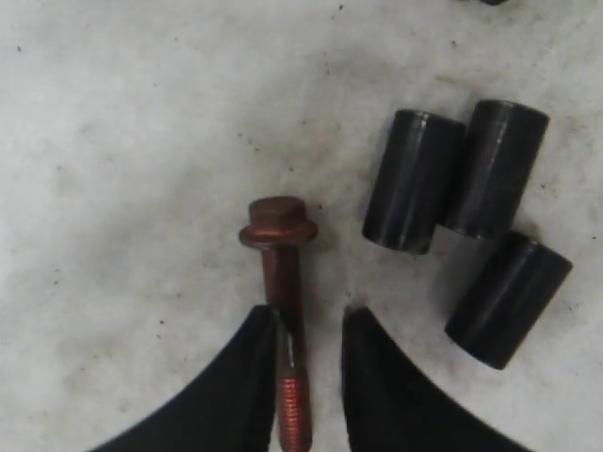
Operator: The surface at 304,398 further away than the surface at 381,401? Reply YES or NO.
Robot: YES
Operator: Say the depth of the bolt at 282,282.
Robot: It's roughly 11.5 cm from the lens.
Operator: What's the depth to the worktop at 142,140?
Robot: I'd say 11.7 cm.
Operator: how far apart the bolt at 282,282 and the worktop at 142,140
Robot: I get 5.0 cm.
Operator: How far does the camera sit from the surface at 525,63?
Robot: The depth is 12.1 cm.
